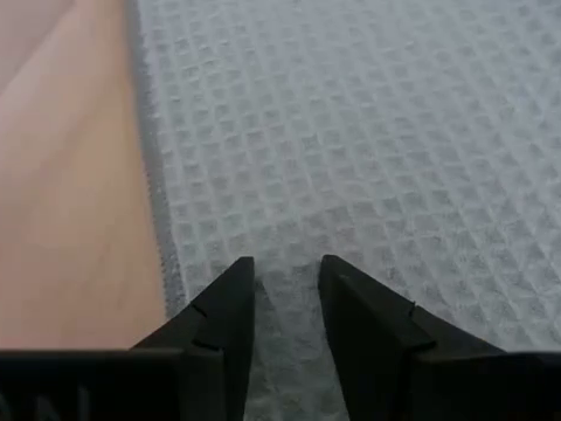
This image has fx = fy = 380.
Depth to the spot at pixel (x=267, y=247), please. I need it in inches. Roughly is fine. I'd say 4 inches.
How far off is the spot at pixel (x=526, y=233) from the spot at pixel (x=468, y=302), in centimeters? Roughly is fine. ~3 centimeters
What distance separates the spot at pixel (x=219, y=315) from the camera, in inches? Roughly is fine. That's 3 inches.
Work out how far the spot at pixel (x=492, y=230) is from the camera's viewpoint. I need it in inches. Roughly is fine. Looks like 4 inches.
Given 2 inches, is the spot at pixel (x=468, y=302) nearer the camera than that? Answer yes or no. no
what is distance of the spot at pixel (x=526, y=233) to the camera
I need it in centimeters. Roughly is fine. Approximately 11 centimeters.
